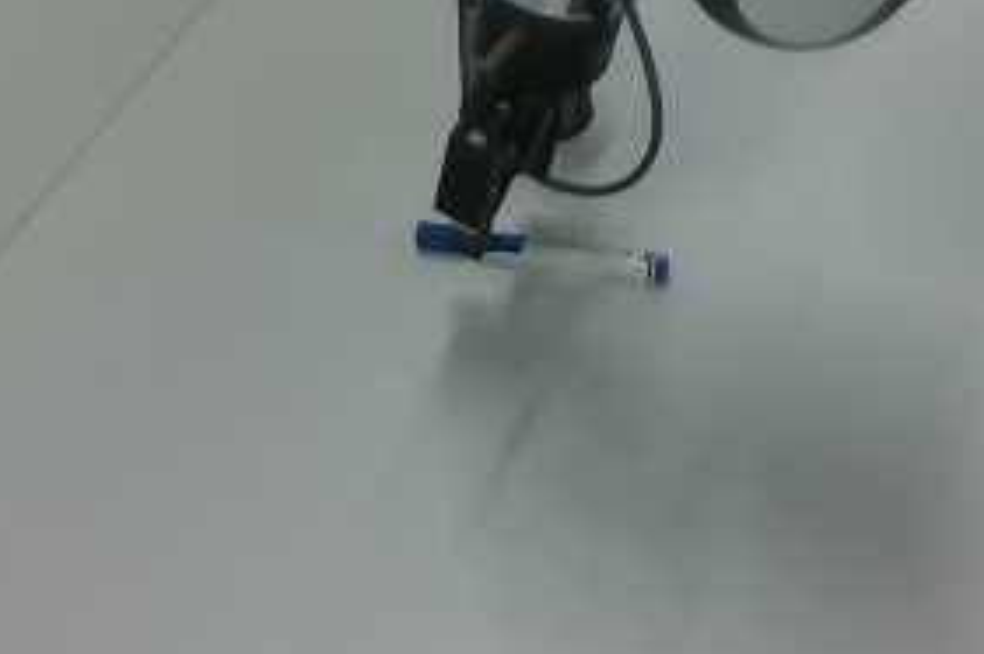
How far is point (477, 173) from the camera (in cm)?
107.1
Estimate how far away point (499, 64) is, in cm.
106.5
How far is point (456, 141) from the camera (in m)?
1.066
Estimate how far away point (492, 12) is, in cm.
105.2
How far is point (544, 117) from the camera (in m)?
1.095
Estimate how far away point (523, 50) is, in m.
1.051
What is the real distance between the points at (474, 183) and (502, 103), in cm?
4.3
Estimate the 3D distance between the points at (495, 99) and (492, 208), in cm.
6.3
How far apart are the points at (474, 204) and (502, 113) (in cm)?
4.8
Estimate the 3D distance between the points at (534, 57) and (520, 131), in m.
0.051
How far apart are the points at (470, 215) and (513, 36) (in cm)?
9.9
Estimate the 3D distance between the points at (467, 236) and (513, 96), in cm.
9.3
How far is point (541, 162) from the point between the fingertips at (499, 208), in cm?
3.9
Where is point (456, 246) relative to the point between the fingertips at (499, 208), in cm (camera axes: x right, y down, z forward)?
-2.5, 2.1, -4.0
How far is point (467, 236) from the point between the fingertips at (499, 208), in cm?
5.5
